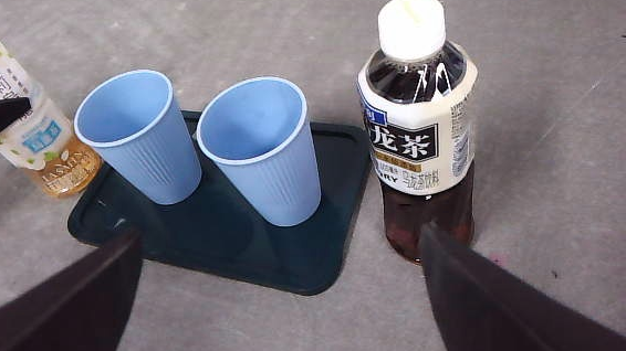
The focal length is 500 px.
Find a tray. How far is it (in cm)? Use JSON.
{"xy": [211, 232], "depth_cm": 42.3}
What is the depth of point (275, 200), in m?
0.37
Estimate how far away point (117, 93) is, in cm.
42.4
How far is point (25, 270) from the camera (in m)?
0.45
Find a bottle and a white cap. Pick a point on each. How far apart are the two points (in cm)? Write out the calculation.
Bottle: at (416, 83), depth ≈ 24.4 cm
White cap: at (410, 20), depth ≈ 23.2 cm
Gap in the image plane ≈ 2.9 cm
Depth gap = 24.4 − 23.2 = 1.2 cm
Distance = √(gap in the image plane² + depth gap²) = √(2.9² + 1.2²) = 3.1 cm
